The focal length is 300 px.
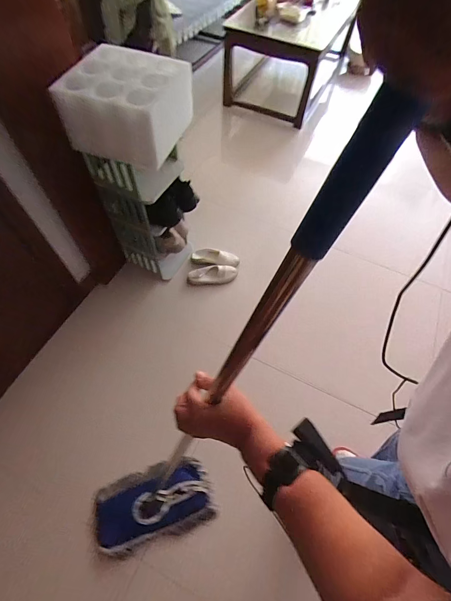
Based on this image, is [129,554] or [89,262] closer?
[129,554]

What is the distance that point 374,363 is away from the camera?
122.7 centimetres

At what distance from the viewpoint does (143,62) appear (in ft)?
2.72

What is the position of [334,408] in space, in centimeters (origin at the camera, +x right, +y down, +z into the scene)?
(46.8, 46.3, 127.6)

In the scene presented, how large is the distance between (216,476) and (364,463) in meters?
0.68

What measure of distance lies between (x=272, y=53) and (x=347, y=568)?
9.332ft

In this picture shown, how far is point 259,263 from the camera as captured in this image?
183.0cm

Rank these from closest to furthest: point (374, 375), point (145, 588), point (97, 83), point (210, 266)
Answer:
point (97, 83), point (145, 588), point (374, 375), point (210, 266)

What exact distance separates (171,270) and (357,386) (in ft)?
3.46

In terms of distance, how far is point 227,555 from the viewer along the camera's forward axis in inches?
40.28

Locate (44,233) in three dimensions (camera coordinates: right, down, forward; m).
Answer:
(-0.690, -0.255, 1.134)

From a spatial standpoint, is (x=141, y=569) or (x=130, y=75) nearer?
(x=130, y=75)

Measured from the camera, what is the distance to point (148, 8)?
1729 mm

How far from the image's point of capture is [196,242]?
156.6 centimetres

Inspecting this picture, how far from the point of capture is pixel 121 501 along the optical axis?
105.5 cm

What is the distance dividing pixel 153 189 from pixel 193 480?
3.572 ft

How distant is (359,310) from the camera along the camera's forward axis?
117.9cm

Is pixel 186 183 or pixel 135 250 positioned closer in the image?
pixel 186 183

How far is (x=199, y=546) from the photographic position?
1029mm

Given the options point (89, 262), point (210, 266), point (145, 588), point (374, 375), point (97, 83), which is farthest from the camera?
point (210, 266)

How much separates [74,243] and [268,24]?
6.482ft

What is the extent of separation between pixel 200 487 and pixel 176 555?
0.22 metres

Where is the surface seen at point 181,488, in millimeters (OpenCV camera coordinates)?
(-161, 685, 1082)
